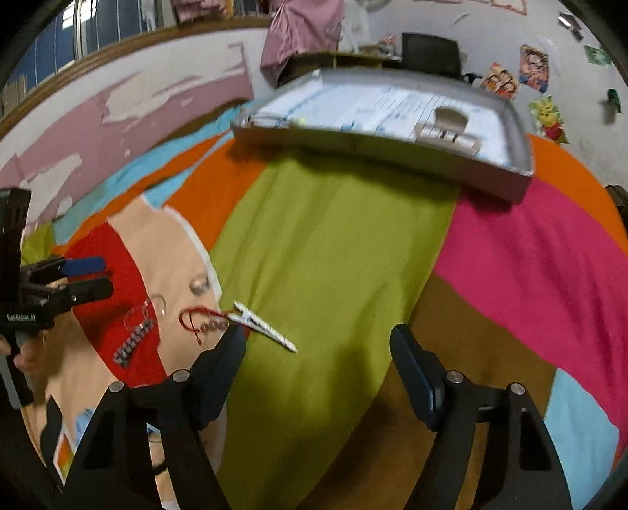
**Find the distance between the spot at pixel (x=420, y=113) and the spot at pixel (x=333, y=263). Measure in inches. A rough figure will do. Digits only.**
9

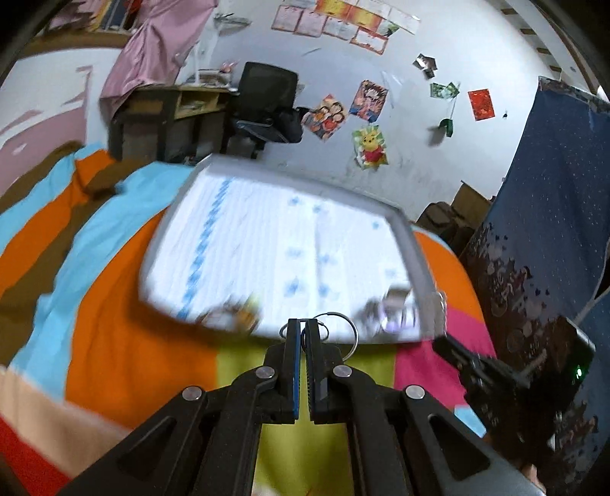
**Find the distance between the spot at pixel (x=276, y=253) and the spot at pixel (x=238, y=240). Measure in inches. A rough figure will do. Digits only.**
2

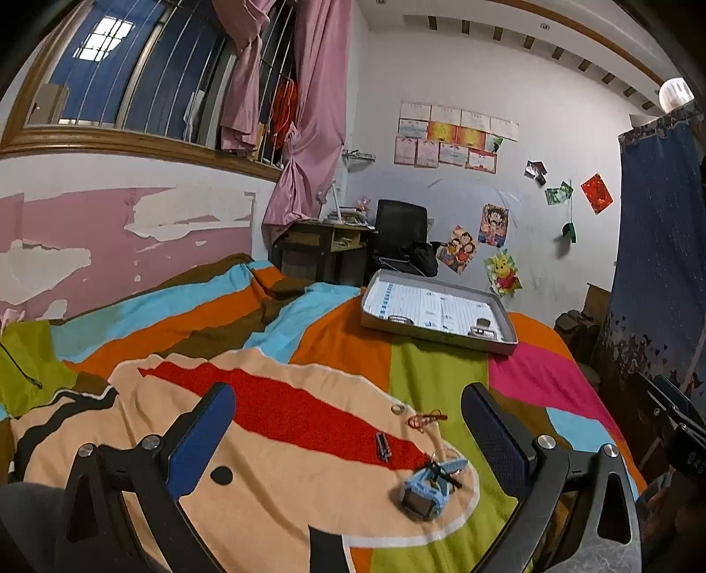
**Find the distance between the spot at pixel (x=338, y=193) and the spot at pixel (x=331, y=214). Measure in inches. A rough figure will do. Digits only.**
18

